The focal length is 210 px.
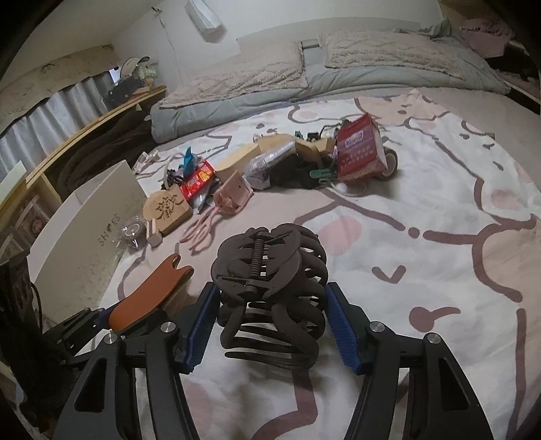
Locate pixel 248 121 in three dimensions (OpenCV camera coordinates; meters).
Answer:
(-0.065, -0.310, 0.522)

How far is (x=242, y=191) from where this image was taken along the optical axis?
28.5 centimetres

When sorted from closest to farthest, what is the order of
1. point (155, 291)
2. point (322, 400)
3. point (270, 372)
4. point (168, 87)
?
point (322, 400)
point (270, 372)
point (155, 291)
point (168, 87)

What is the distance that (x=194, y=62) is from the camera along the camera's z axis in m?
0.92

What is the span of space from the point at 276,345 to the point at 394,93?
839mm

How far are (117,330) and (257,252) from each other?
15.0 centimetres

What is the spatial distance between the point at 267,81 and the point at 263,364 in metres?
0.92

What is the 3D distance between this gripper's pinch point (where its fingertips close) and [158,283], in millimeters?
112

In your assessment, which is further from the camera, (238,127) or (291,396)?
(238,127)

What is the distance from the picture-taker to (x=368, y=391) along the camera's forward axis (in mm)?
46

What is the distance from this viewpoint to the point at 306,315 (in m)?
0.10

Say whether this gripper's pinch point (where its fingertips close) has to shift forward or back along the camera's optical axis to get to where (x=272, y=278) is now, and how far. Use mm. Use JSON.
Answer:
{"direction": "back", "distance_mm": 27}

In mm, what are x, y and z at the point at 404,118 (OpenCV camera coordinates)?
(288, -251, 338)

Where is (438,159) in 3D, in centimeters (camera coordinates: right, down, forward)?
(23.0, -10.2, 20.9)

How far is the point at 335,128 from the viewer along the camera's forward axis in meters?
0.30

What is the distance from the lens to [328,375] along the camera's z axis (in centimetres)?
10.5

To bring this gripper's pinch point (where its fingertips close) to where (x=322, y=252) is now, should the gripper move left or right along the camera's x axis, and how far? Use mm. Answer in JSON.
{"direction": "right", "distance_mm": 29}

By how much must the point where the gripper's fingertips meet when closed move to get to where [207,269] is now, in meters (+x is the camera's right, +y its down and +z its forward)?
(-0.069, 0.002, 0.083)

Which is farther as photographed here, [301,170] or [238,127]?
[238,127]

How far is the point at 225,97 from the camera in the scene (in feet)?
2.45

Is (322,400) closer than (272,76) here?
Yes

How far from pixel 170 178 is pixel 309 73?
0.73 m

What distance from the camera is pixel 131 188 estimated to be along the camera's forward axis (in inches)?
12.84

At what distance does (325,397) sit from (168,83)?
1.61m

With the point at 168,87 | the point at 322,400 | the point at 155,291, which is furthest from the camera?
the point at 168,87

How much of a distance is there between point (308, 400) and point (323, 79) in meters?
0.94

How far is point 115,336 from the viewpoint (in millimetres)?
63
